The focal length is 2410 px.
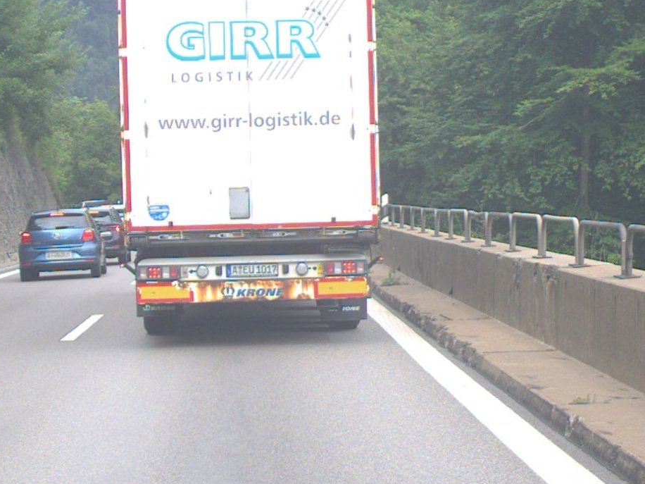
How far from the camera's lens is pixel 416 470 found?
13.4m

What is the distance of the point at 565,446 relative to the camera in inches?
572

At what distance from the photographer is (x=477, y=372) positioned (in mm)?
20196

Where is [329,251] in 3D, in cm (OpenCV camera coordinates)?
(7, 9, 2471)

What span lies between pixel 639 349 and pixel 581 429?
7.91 ft

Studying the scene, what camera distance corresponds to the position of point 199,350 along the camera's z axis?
77.4 feet

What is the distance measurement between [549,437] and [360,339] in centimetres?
993

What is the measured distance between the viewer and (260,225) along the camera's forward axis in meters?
23.2

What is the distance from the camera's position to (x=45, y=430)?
1581cm

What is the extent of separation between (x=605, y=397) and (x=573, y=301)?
16.8 feet

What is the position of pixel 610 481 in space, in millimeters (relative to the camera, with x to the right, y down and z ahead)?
(1522, 1256, 12807)

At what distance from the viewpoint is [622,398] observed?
16.2 metres

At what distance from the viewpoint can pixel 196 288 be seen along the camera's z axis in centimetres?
2345

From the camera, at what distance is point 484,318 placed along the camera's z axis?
25.5 meters

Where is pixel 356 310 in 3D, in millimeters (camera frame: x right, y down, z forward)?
(358, 717, 25556)
